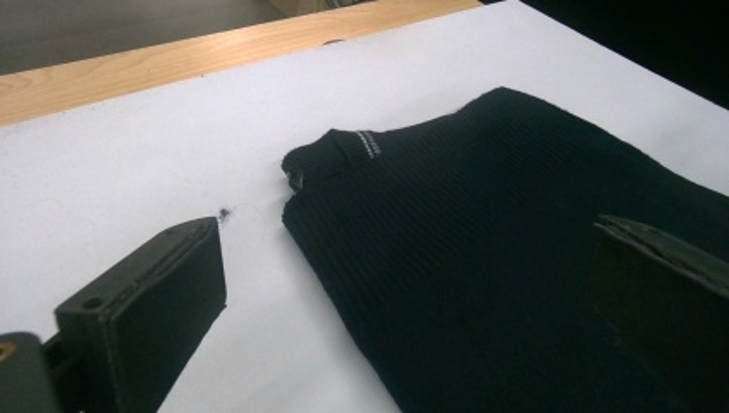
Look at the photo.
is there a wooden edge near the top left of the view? yes, there is
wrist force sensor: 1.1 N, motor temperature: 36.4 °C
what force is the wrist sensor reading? the wrist force sensor reads 1.1 N.
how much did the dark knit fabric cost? i can't tell what it cost from a photo.
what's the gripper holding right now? nothing, the jaws are open
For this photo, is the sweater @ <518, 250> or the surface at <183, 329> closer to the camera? The surface at <183, 329>
